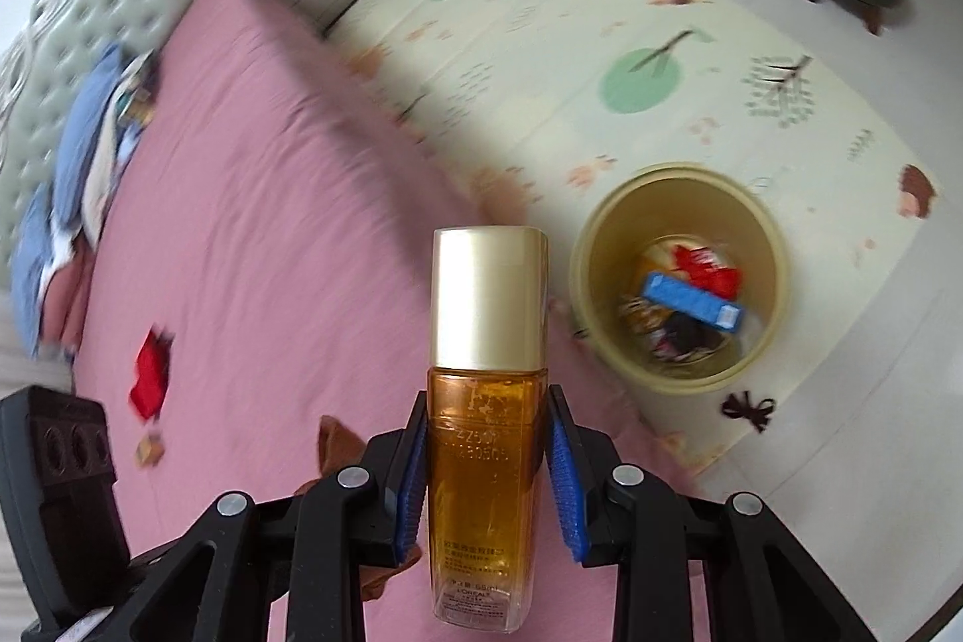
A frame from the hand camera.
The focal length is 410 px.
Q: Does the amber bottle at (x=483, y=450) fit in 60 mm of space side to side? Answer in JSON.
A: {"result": true}
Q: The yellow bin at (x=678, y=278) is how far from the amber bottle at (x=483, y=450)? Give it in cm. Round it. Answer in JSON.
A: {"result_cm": 68}
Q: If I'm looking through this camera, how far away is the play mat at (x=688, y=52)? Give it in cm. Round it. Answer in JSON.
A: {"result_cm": 72}
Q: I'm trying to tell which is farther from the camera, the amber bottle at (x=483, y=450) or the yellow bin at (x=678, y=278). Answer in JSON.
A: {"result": "yellow bin"}
